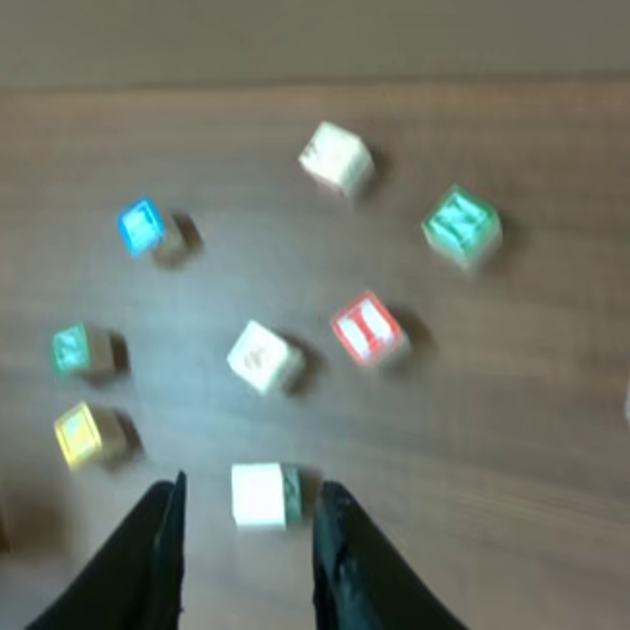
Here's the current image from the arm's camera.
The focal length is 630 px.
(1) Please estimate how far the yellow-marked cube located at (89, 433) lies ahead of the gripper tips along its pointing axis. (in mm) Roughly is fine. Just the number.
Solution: 257
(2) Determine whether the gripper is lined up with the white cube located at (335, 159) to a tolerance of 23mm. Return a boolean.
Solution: false
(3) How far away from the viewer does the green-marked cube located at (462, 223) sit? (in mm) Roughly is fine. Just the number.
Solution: 349
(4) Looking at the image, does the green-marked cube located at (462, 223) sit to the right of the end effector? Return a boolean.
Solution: true
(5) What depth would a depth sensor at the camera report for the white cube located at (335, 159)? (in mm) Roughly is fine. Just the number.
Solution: 393
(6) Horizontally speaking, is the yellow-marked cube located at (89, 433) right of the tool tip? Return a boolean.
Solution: false
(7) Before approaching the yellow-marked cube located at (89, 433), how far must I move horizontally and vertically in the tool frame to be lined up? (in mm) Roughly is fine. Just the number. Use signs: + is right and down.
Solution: (-106, 189)
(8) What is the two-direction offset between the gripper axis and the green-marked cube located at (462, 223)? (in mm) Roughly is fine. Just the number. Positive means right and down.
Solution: (117, 45)
